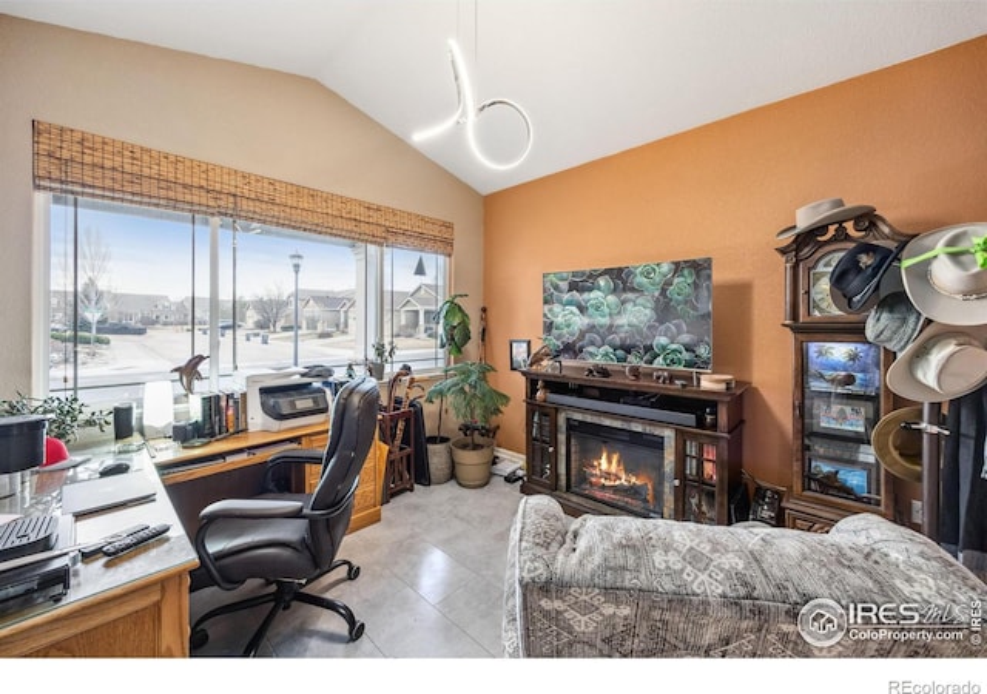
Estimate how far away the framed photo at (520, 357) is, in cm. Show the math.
Edge pixels: (520, 338), (520, 371)
Actual span across the line of sight ≈ 31.3 cm
Span in the image = 371 − 338 = 33 px
Focal length ≈ 380 px
Depth = focal length × actual span / span in the image = 380 × 31.3 / 33 = 360.4 cm
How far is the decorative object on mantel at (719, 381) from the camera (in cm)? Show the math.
Edge pixels: (699, 381), (735, 383)
Actual span across the line of sight ≈ 22.1 cm
Span in the image = √((735 − 699)² + (383 − 381)²) = 36 px
Depth = focal length × actual span / span in the image = 380 × 22.1 / 36 = 233.3 cm
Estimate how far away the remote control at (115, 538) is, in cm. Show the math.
Edge pixels: (79, 555), (149, 525)
Actual span across the line of sight ≈ 21.4 cm
Span in the image = √((149 − 79)² + (555 − 525)²) = 76 px
Depth = focal length × actual span / span in the image = 380 × 21.4 / 76 = 107.0 cm
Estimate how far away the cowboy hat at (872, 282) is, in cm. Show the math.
Edge pixels: (829, 278), (900, 277)
Actual span across the line of sight ≈ 28.7 cm
Span in the image = √((900 − 829)² + (278 − 277)²) = 71 px
Depth = focal length × actual span / span in the image = 380 × 28.7 / 71 = 153.6 cm
